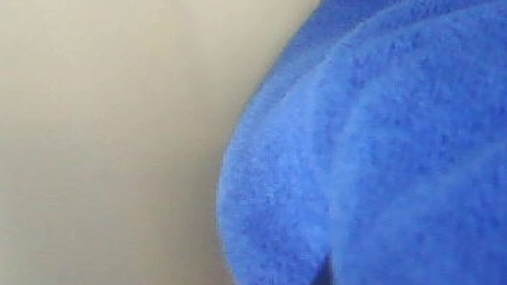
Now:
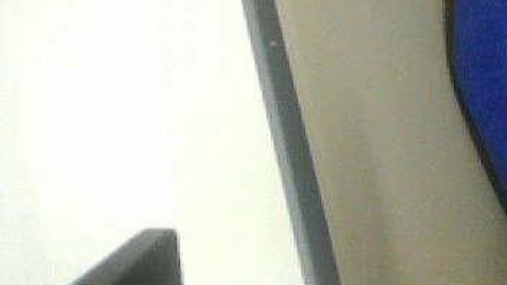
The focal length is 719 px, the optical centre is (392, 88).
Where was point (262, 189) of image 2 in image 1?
out of view
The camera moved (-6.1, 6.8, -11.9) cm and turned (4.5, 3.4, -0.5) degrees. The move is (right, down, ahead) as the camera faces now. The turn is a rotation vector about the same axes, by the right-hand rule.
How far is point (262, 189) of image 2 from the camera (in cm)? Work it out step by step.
Match in image 1: out of view, so can't triangulate
Depth ≈ 43.9 cm
